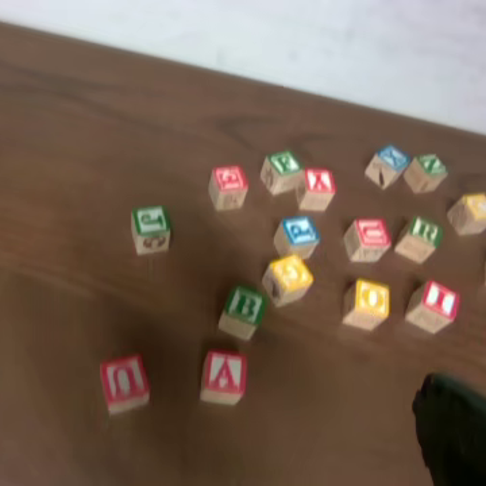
If the green-marked cube at 246,301 were moved slightly rightward in the frame, would it get farther from the yellow-faced cube at 366,299 in the image?
no
Suppose the wooden cube at 123,375 gets towed away from the yellow-faced cube at 366,299. Which side of the wooden cube at 123,375 is at the back, right or left?
right
Seen by the camera, which item is not farther right, the wooden cube at 123,375 or the green-marked cube at 246,301?
the wooden cube
